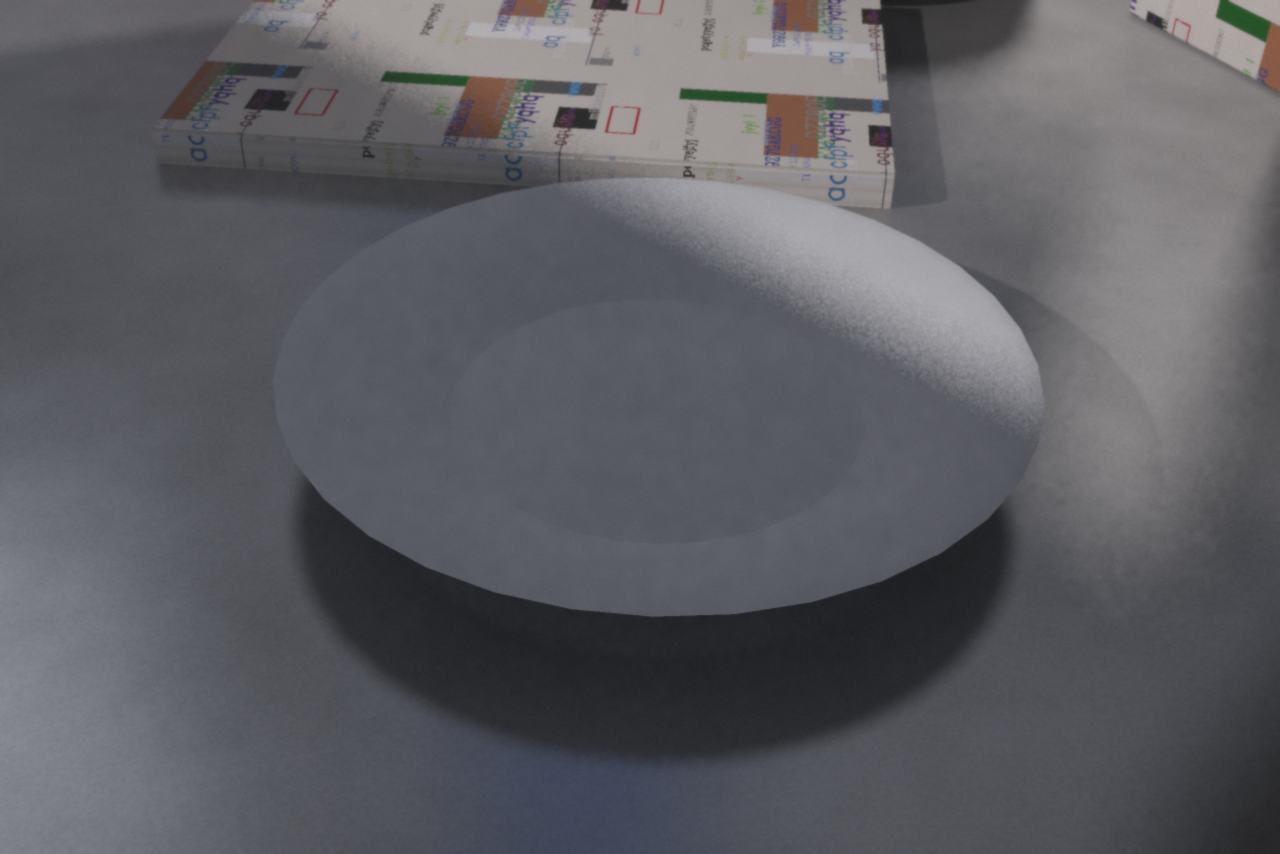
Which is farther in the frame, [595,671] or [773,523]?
[773,523]

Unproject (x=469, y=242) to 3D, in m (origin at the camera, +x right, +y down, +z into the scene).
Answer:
(-0.037, -0.041, 0.339)

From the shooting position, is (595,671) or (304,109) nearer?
(595,671)

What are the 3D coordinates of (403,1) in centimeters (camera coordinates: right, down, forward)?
(-7.1, -12.8, 46.3)

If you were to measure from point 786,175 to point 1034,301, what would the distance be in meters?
0.070

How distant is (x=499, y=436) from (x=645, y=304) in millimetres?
57

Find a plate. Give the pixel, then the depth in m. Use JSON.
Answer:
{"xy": [658, 396], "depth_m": 0.310}

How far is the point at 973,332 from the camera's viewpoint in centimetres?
31.2

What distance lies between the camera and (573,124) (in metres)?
0.398

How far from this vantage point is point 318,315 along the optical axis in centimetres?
30.9

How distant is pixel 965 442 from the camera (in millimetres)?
285

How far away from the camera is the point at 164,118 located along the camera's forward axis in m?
0.396

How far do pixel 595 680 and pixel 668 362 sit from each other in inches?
3.47

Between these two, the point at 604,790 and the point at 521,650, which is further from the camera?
the point at 521,650

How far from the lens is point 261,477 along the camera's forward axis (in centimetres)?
29.3

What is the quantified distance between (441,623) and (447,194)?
154 millimetres

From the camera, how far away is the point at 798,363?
12.64 inches

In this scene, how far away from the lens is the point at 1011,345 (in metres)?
0.305
